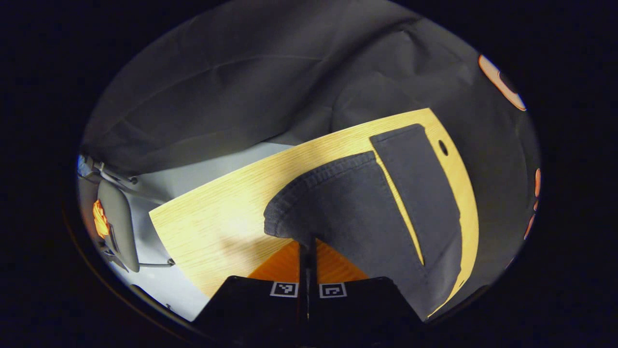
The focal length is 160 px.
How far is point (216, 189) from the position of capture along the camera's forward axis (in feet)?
0.51

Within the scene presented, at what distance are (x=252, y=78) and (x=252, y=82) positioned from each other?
0.02m

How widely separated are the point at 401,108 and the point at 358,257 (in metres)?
0.67

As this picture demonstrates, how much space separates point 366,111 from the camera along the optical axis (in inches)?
25.35

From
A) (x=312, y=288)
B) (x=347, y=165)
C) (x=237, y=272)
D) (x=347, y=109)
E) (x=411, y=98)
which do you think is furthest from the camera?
(x=347, y=109)

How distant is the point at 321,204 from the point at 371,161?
106 mm

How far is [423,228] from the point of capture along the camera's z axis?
8.10 inches

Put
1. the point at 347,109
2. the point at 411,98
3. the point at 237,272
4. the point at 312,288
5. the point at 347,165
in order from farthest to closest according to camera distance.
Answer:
the point at 347,109 → the point at 411,98 → the point at 347,165 → the point at 237,272 → the point at 312,288

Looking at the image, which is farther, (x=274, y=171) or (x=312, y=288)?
(x=274, y=171)

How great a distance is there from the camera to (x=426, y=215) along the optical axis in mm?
215

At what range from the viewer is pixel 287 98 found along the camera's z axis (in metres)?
0.59

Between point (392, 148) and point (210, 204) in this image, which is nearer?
point (210, 204)

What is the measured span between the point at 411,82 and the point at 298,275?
2.476 ft

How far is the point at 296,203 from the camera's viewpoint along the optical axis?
0.570 feet

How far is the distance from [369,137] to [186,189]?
112.7 centimetres

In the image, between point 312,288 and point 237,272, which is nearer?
point 312,288

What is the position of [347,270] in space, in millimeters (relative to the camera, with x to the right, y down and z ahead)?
(26, 71, 84)

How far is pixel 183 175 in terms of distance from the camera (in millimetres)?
833

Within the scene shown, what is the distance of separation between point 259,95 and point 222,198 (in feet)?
1.74

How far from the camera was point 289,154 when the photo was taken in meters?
0.19

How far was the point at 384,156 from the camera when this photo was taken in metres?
0.23

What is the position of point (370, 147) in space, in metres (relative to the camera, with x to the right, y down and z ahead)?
(0.096, -0.052, 0.222)

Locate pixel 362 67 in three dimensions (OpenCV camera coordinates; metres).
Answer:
(0.230, -0.528, 0.465)
